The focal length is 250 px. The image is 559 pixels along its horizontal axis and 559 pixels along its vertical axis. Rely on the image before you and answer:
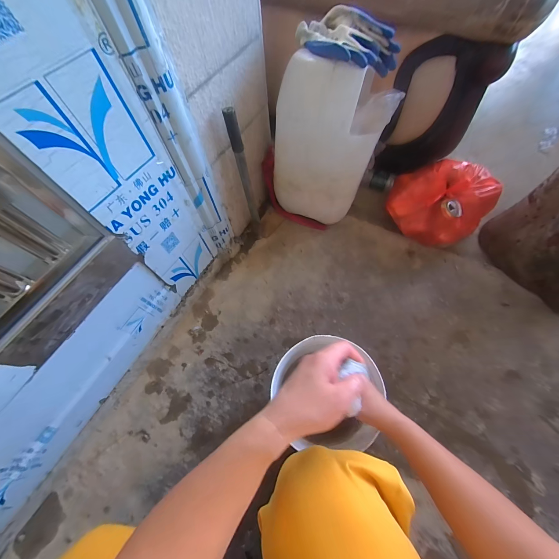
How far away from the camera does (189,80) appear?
45.7 centimetres

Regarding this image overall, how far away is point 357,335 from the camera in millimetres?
710

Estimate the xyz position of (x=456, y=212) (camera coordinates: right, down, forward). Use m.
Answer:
(0.503, -0.192, 0.710)

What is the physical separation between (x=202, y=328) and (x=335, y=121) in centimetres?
63.5

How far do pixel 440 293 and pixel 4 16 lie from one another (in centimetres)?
97.5

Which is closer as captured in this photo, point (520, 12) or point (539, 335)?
point (520, 12)

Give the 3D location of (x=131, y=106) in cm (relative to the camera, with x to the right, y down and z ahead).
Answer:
(-22.4, -26.2, 37.8)

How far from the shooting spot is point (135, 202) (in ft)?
1.487

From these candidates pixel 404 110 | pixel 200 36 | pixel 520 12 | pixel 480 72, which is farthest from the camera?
pixel 404 110

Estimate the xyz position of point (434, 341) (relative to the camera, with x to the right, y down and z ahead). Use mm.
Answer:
(426, 169, 686)

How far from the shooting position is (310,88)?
0.557 m

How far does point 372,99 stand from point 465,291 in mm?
620

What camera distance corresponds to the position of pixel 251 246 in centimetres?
85.1

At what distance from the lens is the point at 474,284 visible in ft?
2.552

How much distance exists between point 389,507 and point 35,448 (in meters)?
0.649

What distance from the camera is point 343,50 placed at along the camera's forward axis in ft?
1.613

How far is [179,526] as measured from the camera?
0.203 meters

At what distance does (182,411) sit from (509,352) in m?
0.857

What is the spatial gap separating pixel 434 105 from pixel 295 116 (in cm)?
45.4

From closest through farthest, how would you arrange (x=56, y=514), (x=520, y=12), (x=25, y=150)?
(x=25, y=150), (x=520, y=12), (x=56, y=514)

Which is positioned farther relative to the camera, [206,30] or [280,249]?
[280,249]

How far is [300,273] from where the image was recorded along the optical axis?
79.6 centimetres

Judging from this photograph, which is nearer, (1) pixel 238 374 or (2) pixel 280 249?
(1) pixel 238 374
